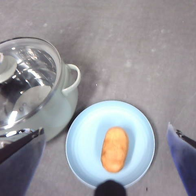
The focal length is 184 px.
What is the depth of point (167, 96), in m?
0.472
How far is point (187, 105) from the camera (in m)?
0.452
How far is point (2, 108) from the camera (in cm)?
47.9
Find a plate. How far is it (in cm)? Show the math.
Location: (84, 138)
Edges: (65, 145), (155, 143)
Size in pixels = √((155 − 65)² + (145 − 143)²) = 90 px
Real size ≈ 20.1 cm
Distance = focal length × real size ÷ size in pixels = 184 × 20.1 ÷ 90 = 41.1 cm
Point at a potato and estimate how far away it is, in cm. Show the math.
Location: (114, 148)
Edges: (111, 172), (118, 127)
Size in pixels = √((118 − 111)² + (172 − 127)²) = 46 px
Real size ≈ 9.1 cm
Distance = focal length × real size ÷ size in pixels = 184 × 9.1 ÷ 46 = 36.4 cm
